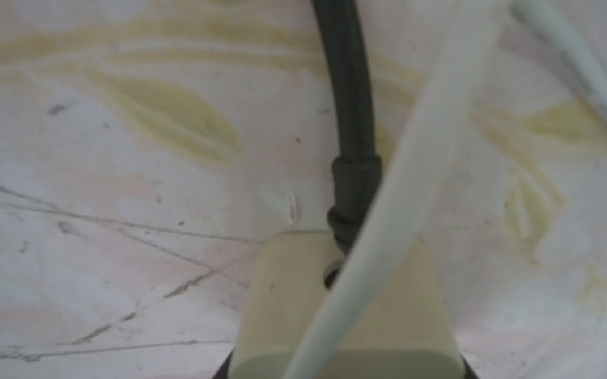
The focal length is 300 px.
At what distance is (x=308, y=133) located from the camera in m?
0.058

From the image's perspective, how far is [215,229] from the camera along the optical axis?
0.241 feet

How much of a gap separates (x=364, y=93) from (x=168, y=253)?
0.059m

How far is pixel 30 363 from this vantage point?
0.113m

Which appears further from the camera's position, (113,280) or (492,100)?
(113,280)

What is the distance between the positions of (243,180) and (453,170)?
1.72 inches

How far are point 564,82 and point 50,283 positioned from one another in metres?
0.125

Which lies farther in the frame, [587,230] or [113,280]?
[113,280]

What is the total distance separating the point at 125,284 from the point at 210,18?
6.8cm

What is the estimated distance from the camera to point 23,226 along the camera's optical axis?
0.080 metres

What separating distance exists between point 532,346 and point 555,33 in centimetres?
8.2

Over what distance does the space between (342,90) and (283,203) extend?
0.027m

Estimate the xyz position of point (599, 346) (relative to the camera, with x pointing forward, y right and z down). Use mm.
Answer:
(79, 86, 43)

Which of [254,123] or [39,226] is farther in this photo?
[39,226]

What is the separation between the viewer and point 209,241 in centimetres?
7.6

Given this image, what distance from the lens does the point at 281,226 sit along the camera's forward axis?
0.233 feet

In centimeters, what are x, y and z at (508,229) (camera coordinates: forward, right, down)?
(6.3, 4.6, 0.9)

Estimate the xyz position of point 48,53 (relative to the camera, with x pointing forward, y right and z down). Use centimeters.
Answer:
(5.7, -4.3, -2.2)

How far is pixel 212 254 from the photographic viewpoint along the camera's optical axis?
3.06 inches

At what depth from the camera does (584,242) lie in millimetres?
62

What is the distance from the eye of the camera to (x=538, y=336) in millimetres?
80
